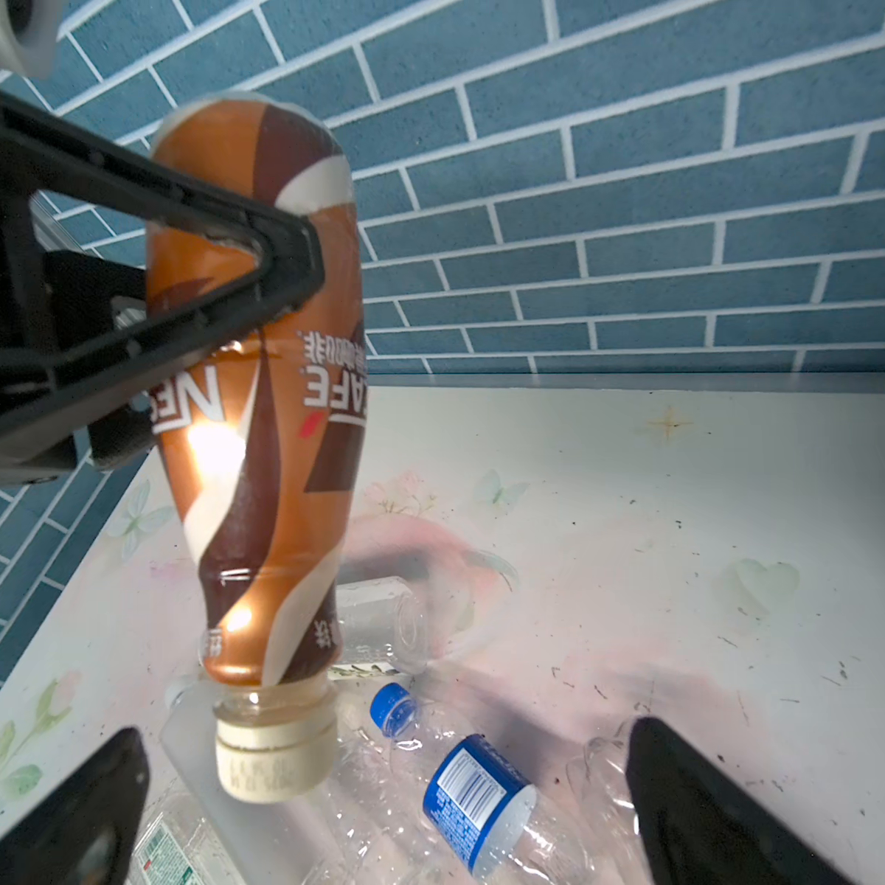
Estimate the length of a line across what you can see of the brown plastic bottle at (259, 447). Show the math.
Real size ≈ 4.7 cm
Edge pixels: (159, 447), (360, 449)
Apparent size = √((360 − 159)² + (449 − 447)²) = 201 px
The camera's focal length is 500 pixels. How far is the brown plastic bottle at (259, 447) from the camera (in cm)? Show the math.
Distance from the camera = focal length × real size ÷ apparent size = 500 × 4.7 ÷ 201 = 11.7 cm
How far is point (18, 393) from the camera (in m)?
0.09
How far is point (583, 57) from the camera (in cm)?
29.9
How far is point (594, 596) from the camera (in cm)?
37.1
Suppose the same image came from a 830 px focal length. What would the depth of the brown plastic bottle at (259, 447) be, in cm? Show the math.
Distance from the camera = focal length × real size ÷ apparent size = 830 × 4.7 ÷ 201 = 19.4 cm
